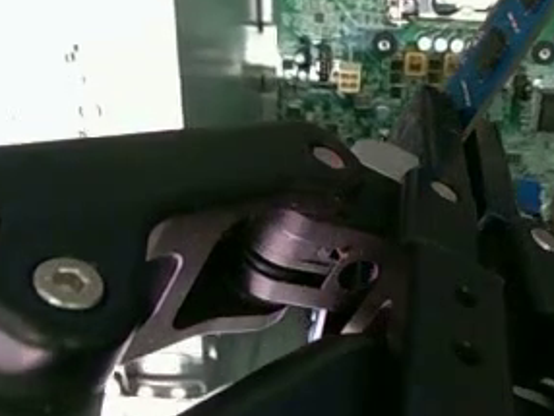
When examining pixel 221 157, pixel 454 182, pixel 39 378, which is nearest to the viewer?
pixel 39 378

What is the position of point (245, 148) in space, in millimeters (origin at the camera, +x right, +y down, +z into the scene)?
(-4, -8, 106)

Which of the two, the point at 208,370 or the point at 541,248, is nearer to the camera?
the point at 541,248

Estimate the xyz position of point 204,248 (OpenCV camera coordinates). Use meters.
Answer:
(-0.009, 0.005, 0.101)

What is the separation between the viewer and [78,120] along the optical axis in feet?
0.755

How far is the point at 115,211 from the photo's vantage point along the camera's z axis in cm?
8.7

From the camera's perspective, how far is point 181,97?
223mm

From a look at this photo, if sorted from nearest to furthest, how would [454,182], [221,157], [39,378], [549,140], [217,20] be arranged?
[39,378]
[221,157]
[454,182]
[217,20]
[549,140]

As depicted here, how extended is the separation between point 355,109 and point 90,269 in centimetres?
30.0

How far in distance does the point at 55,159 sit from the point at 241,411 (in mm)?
36

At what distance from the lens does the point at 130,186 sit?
9.1 cm

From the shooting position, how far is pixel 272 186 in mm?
103

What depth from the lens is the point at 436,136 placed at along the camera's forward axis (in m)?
0.139

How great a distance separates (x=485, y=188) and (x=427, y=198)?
22mm

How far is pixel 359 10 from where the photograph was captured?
34.4 centimetres

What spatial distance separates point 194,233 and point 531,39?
8.6cm

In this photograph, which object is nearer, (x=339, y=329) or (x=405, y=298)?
(x=405, y=298)

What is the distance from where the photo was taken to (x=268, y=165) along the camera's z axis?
4.15 inches

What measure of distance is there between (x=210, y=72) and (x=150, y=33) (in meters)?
0.049

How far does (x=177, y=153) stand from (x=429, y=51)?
270 millimetres

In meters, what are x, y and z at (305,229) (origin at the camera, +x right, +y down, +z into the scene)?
(0.004, 0.003, 0.109)

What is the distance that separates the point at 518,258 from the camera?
0.373 feet
